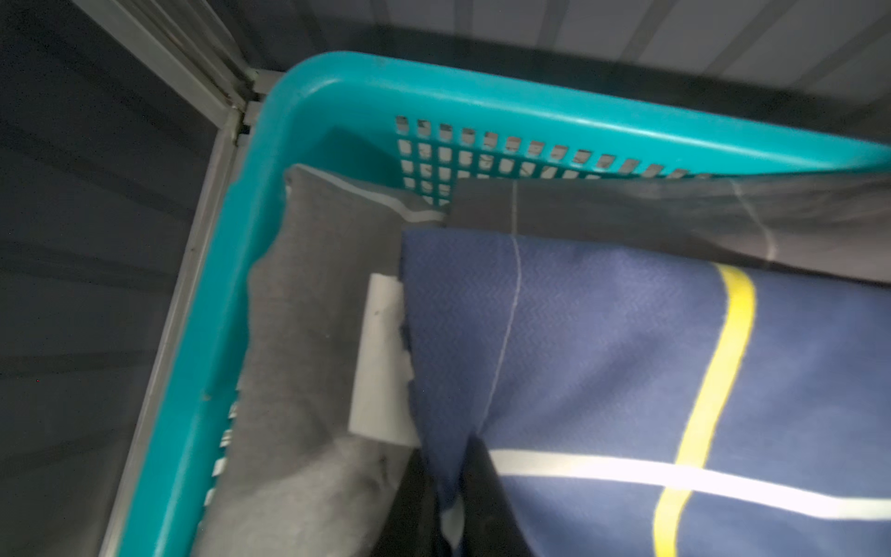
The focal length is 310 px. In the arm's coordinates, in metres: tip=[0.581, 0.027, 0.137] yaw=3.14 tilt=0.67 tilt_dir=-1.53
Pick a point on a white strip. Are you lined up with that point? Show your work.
White strip: at (515, 463)
Going straight down, the gripper lands at: (444, 454)
Gap right in the image ≈ 0.021 m
Gap up in the image ≈ -0.001 m
Image right, in the arm's axes = (cos(yaw), sin(yaw)) = (cos(3.14), sin(3.14)) = (-1.000, 0.002)
Image up, in the arm's axes = (-sin(yaw), cos(yaw)) = (-0.002, -1.000)
Move = gap right × image right + gap up × image up = 0.021 × (-1.000, 0.002) + (-0.001) × (-0.002, -1.000) = (-0.021, 0.001) m
Target = tip + move = (0.581, 0.027) + (-0.021, 0.001) = (0.560, 0.028) m
Distance to move = √((-0.021)² + 0.001²) = 0.021 m
Lined up (within 0.02 m)? 0.021 ≥ 0.02, so no
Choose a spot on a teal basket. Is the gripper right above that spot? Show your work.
Teal basket: at (394, 122)
Going straight down, the gripper lands at: (444, 454)
Gap right in the image ≈ -0.023 m
Gap up in the image ≈ 0.126 m
Image right, in the arm's axes = (cos(yaw), sin(yaw)) = (cos(3.14), sin(3.14)) = (-1.000, 0.002)
Image up, in the arm's axes = (-sin(yaw), cos(yaw)) = (-0.002, -1.000)
Move = gap right × image right + gap up × image up = -0.023 × (-1.000, 0.002) + 0.126 × (-0.002, -1.000) = (0.023, -0.126) m
Target = tip + move = (0.581, 0.027) + (0.023, -0.126) = (0.604, -0.099) m
Distance to move = √(0.023² + (-0.126)²) = 0.128 m
Lined up (within 0.02 m)? 0.128 ≥ 0.02, so no
